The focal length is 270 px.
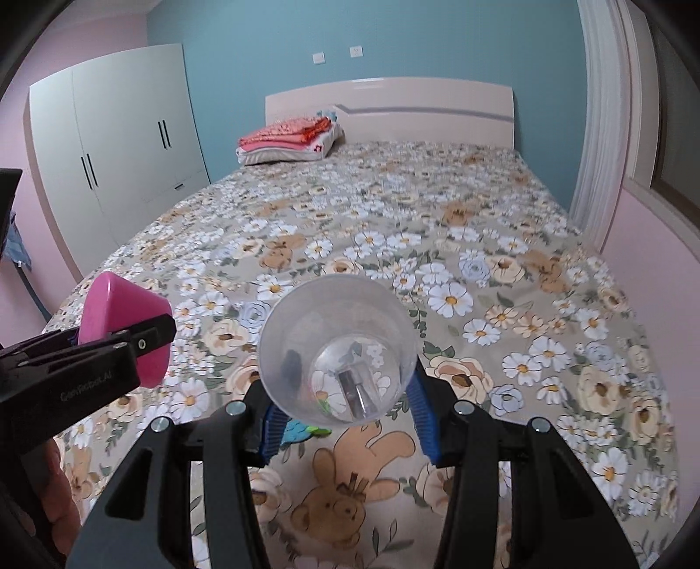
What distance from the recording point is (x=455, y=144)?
1.415 metres

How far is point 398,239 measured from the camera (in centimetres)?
61.6

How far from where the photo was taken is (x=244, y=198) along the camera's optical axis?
103.8cm

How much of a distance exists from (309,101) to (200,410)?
1980 mm

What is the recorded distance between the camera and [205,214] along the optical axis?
0.981 metres

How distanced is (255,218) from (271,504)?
80.7 centimetres

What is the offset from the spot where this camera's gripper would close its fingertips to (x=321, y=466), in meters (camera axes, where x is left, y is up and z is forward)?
(0.038, -0.162, 0.127)

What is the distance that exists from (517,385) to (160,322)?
0.388 metres

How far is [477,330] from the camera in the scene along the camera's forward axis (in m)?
0.383

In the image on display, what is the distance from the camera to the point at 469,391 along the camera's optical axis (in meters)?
0.304

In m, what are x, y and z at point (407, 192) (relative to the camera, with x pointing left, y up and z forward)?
(-0.187, 0.340, 0.863)

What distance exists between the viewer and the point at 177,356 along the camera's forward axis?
0.385 metres

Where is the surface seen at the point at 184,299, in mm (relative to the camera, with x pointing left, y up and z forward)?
(375, -17, 510)

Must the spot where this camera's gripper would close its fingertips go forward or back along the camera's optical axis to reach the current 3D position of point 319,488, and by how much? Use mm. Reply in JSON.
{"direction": "forward", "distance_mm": 104}

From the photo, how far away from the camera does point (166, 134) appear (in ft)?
5.329

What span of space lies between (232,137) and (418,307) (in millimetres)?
2382

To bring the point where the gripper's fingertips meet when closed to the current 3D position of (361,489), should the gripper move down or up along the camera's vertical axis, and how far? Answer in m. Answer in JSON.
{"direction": "down", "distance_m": 0.175}

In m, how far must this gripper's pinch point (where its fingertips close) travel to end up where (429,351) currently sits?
0.264

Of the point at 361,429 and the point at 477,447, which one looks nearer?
the point at 477,447

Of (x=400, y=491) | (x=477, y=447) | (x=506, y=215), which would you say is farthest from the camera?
(x=506, y=215)

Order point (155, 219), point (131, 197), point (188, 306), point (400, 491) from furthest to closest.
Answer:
point (155, 219) → point (131, 197) → point (188, 306) → point (400, 491)

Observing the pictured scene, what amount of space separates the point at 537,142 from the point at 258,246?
1.820 m

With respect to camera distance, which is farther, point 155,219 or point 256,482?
point 155,219

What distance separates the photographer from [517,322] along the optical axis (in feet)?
1.251

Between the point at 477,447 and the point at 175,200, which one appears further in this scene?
the point at 175,200

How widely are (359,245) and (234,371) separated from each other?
383 millimetres

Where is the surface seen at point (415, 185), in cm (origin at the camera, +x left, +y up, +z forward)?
(-22.8, 38.6, 90.9)
